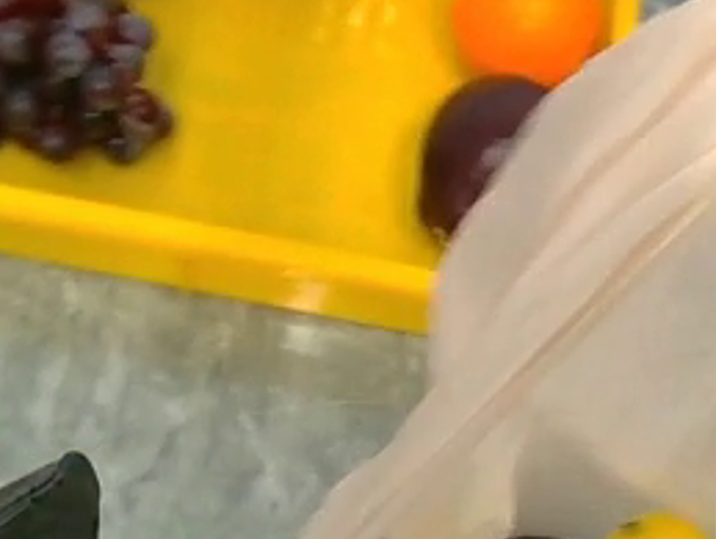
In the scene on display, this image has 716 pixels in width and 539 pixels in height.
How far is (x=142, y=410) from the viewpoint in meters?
0.482

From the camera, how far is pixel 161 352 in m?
0.499

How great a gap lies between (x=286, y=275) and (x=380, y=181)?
111mm

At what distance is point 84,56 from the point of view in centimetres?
50.0

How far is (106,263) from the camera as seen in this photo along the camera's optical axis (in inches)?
20.03

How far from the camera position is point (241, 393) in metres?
0.489

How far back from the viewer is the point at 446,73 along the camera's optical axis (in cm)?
59.8

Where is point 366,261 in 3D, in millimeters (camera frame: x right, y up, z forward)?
(4, 3, 457)

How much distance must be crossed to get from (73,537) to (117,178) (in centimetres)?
41.7

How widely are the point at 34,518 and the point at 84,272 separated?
1.310ft

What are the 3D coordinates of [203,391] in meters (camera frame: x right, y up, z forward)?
(-0.069, -0.055, 0.489)

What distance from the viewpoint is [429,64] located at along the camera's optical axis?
60.0 centimetres

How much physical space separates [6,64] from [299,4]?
169 mm

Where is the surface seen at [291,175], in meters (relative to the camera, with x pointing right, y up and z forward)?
(-0.032, 0.046, 0.554)

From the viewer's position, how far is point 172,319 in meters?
0.508

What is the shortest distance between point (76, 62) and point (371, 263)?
0.534 ft

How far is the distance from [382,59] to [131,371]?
0.224m

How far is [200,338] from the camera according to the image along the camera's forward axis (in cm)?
50.3
